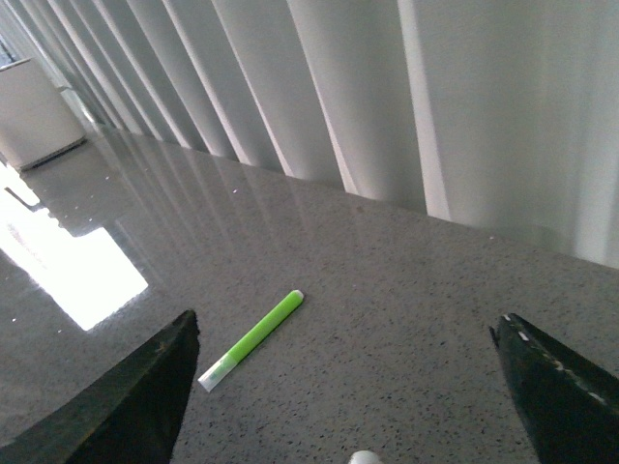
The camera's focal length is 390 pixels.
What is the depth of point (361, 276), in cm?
43.2
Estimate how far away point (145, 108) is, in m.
1.035
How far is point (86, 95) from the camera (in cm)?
134.7
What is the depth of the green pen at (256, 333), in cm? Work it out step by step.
Real span ≈ 13.5 cm
Endpoints: (203, 385), (300, 292)
Apparent span = √((300 − 203)² + (385 − 292)²) = 134 px
Distance = focal length × real span / apparent span = 390 × 13.5 / 134 = 39.3 cm
